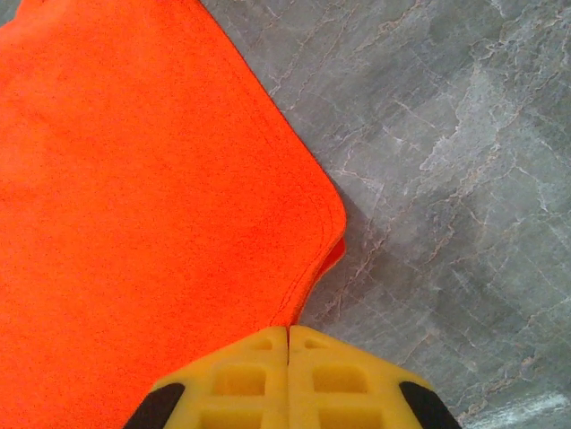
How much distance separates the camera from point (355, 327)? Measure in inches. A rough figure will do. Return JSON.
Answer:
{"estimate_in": 8}
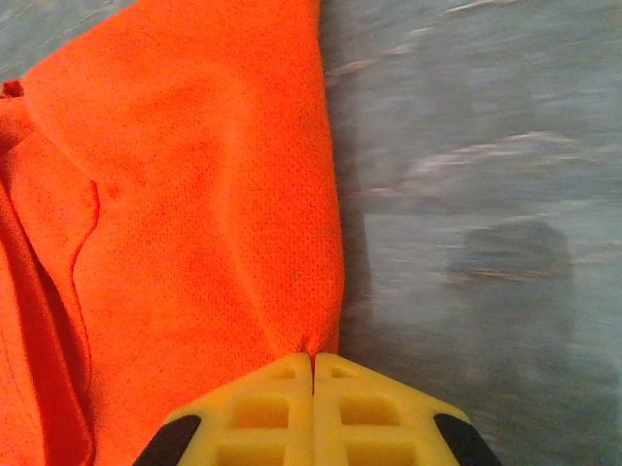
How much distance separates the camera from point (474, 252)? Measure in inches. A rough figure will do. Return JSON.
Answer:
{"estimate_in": 4}
